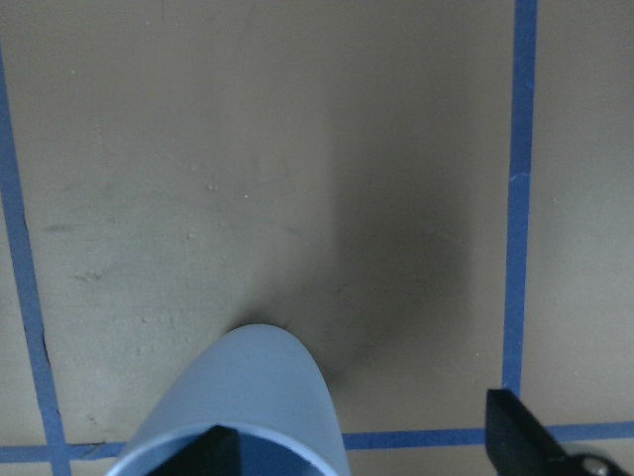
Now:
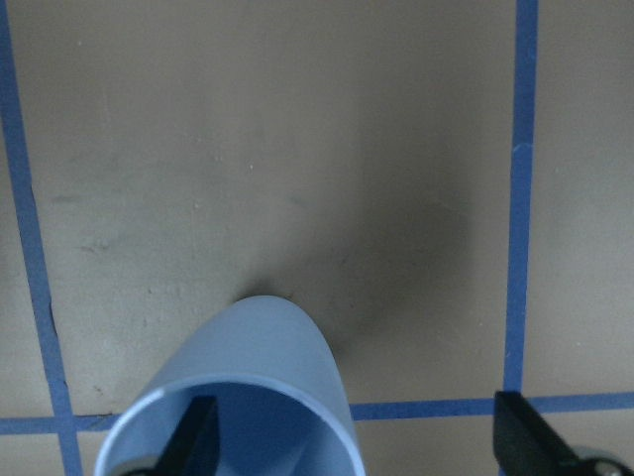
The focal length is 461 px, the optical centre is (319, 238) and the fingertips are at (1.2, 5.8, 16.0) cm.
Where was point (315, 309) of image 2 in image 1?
[310, 338]
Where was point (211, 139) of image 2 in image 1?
[205, 168]
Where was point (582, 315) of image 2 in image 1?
[581, 345]
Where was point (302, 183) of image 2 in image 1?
[297, 214]
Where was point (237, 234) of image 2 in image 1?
[231, 264]
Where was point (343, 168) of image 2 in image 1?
[338, 198]
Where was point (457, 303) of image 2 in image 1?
[454, 334]
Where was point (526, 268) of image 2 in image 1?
[523, 298]
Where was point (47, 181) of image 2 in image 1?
[40, 211]
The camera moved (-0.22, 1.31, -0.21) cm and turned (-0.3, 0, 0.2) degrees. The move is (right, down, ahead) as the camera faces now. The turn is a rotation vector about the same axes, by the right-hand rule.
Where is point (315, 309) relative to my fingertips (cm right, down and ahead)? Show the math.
Match in image 1: (310, 338)
Lens distortion: small
With the camera's turn undone = (310, 338) rotated by (0.3, 0, -0.2) degrees = (310, 336)
Parallax in y = 336 - 309 = 27 px
Pixels from centre = 336 - 238 = 98 px
Depth = (focal length * move down - pixels from centre * move ahead) / parallax = (461 * 1.31 - 98 * (-0.21)) / 27 = (603.91 - (-20.58)) / 27 = 624.49 / 27 = 23.1 cm
Right of the camera = (x - centre x) * depth / focal length = (315 - 319) * 23.1 / 461 = -0.2 cm
Down from the camera = (y - centre y) * depth / focal length = (309 - 238) * 23.1 / 461 = 3.6 cm
From the fingertips = (right, down, depth) - fingertips = (-0.2, 3.6, 23.1) - (1.2, 5.8, 16.0) = (-1.4, -2.2, 7.1) cm
Is that point where the fingertips would close? no
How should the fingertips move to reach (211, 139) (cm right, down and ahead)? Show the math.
Match in image 1: (205, 168)
Lens distortion: small
With the camera's turn undone = (205, 168) rotated by (0.3, 0, -0.2) degrees = (205, 166)
Parallax in y = 166 - 139 = 27 px
Pixels from centre = 166 - 238 = -72 px
Depth = (focal length * move down - pixels from centre * move ahead) / parallax = (461 * 1.31 - (-72) * (-0.21)) / 27 = (603.91 - 15.12) / 27 = 588.79 / 27 = 21.8 cm
Right of the camera = (x - centre x) * depth / focal length = (211 - 319) * 21.8 / 461 = -5.1 cm
Down from the camera = (y - centre y) * depth / focal length = (139 - 238) * 21.8 / 461 = -4.7 cm
From the fingertips = (right, down, depth) - fingertips = (-5.1, -4.7, 21.8) - (1.2, 5.8, 16.0) = (-6.3, -10.5, 5.8) cm
Is that point where the fingertips would close? no
